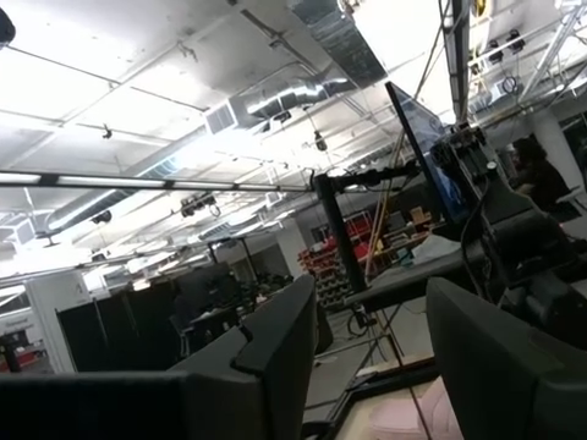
**Question:** Which of the two, pixel (232, 198) or pixel (493, 400), is further from the camera? Tell me briefly.
**Answer:** Between pixel (232, 198) and pixel (493, 400), the more distant from the lens is pixel (232, 198).

**Question:** is pixel (287, 155) closer than 8 feet to the camera
**Answer:** No

**Question:** Checking: how far is pixel (219, 230) from my camera right now? Round it. Tell me briefly.
**Answer:** Pixel (219, 230) is at a depth of 17 feet.

**Question:** Please report the distance between the lens and pixel (237, 235). Round it. Tell me briefly.
**Answer:** Pixel (237, 235) sits 17 feet from the camera.

**Question:** Say how far pixel (219, 230) is from pixel (511, 42). Round it. Tell me briefly.
**Answer:** As the crow flies, pixel (219, 230) to pixel (511, 42) is 14 feet.

